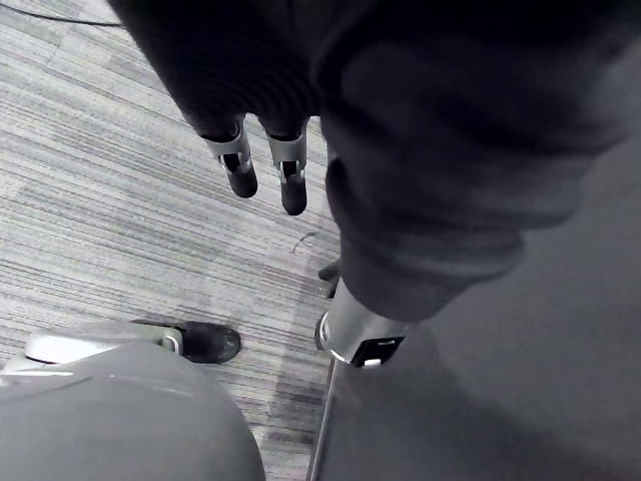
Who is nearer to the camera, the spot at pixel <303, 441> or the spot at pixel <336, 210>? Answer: spot at pixel <336, 210>
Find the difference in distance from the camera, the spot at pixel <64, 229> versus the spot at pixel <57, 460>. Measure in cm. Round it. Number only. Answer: 40
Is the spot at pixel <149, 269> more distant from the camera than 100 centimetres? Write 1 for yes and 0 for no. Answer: 0
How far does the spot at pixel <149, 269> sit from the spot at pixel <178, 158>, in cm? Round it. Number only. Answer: 21
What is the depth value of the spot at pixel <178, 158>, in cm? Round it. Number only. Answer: 58
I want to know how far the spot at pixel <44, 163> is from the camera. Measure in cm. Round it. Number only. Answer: 50
